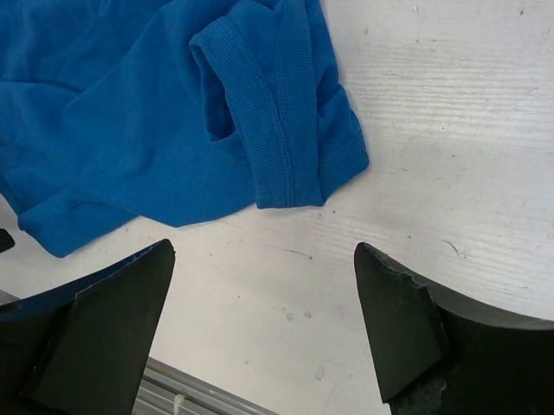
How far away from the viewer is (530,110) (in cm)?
18.8

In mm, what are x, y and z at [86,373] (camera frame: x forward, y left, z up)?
(83, 47, -40)

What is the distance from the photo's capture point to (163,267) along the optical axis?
13.7 cm

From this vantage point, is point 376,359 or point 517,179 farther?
point 517,179

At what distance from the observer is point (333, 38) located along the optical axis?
221 mm

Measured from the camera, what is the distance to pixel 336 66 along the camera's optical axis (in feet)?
0.686

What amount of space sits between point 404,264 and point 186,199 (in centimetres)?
17.4

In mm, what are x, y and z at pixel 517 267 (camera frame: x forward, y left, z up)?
(206, -147, -34)

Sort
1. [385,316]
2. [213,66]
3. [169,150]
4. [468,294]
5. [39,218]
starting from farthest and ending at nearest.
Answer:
[39,218]
[169,150]
[468,294]
[213,66]
[385,316]

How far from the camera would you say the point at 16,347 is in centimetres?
6.1

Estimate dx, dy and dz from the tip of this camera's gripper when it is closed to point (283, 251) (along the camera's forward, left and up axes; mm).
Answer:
(117, -11, -14)

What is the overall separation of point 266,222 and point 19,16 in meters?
0.306

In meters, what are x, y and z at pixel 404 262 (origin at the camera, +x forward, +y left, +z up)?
(0.232, -0.087, -0.034)

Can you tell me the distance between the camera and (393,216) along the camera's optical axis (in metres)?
0.229

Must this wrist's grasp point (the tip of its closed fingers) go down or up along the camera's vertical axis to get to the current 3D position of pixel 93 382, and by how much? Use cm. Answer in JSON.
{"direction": "down", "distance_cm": 2.7}

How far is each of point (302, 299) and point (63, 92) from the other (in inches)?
11.33

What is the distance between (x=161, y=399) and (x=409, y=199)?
1.086ft

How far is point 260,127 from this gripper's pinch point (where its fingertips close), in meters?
0.084

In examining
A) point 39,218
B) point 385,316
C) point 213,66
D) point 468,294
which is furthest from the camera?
point 39,218

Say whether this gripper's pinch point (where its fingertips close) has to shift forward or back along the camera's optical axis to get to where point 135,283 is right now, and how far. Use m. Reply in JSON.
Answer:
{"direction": "back", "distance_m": 0.039}

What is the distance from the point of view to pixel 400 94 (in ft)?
0.696

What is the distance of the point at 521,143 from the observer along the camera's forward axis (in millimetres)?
193

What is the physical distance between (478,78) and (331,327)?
0.196 metres

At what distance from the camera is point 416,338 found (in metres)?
0.085

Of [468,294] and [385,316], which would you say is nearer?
[385,316]

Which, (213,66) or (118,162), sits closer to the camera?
(213,66)

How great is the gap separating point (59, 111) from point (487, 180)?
0.355 meters
